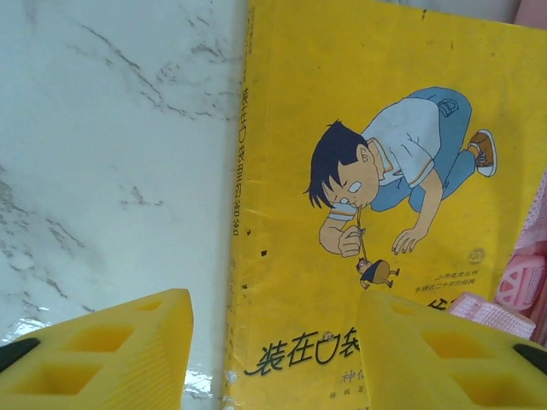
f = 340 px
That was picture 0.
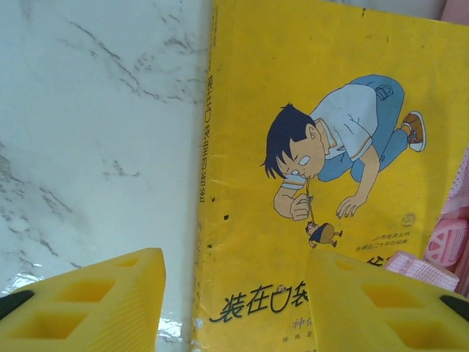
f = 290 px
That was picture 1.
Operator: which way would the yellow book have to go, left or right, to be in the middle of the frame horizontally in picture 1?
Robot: left
